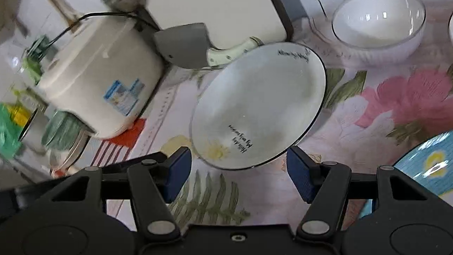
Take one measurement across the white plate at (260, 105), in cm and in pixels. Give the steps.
Physical size ≈ 20.0 cm
Edge pixels: (200, 156), (317, 56)
Apparent size = √((317 - 200)² + (156 - 56)²) = 154 px
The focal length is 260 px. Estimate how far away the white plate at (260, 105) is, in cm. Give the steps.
Distance = focal length × physical size / apparent size = 260 × 20.0 / 154 = 33.8 cm
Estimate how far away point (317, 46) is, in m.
0.377
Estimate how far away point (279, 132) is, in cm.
32.0
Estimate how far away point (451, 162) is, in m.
0.163
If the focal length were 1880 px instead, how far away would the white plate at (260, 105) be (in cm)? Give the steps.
Distance = focal length × physical size / apparent size = 1880 × 20.0 / 154 = 244.2 cm
